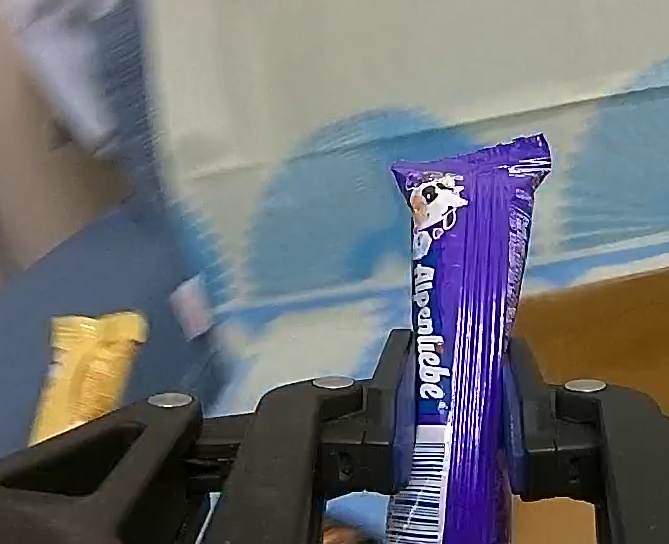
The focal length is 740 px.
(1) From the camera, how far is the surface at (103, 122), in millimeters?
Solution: 769
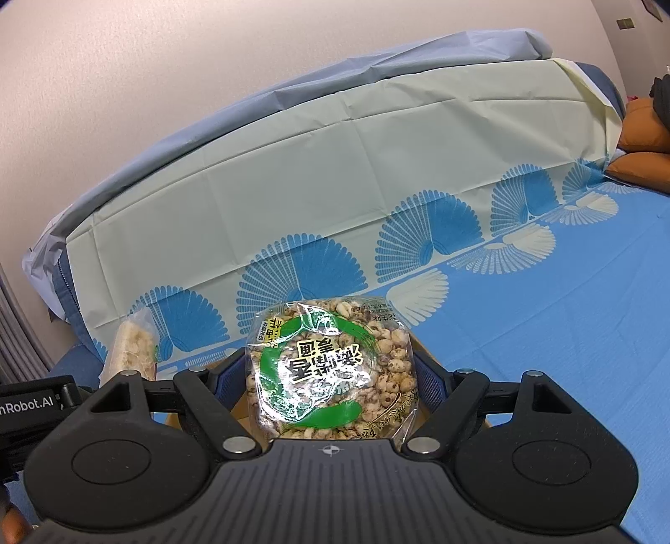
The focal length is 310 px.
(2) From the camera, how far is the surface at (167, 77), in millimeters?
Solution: 602
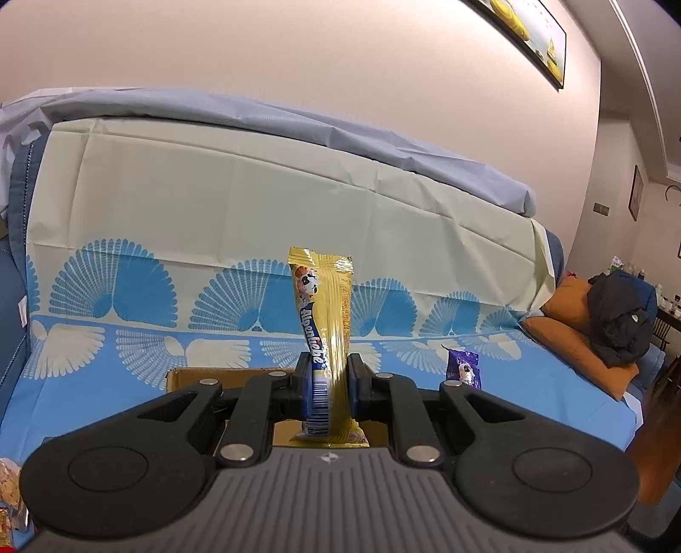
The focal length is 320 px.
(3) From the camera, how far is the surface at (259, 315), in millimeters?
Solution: 645
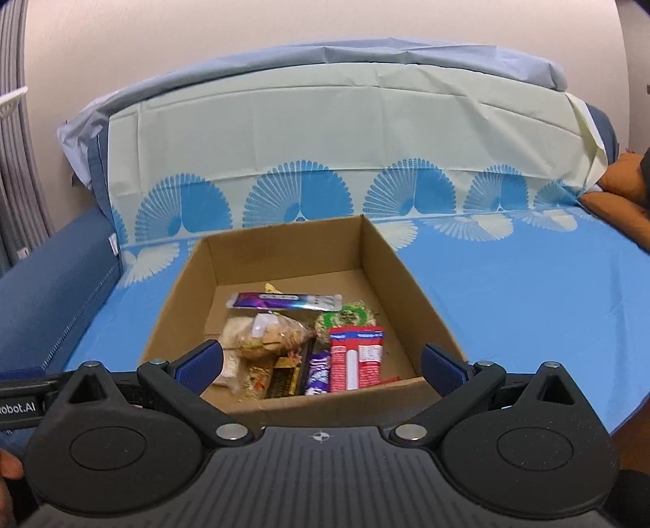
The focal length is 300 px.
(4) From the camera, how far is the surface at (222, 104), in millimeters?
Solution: 634
